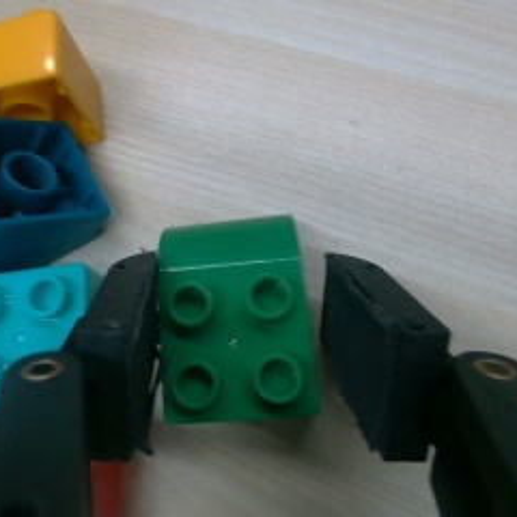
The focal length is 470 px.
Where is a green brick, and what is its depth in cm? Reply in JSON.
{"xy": [235, 324], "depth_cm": 8.7}
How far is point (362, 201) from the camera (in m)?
0.122
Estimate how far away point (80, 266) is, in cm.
10.7
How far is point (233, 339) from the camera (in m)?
0.087
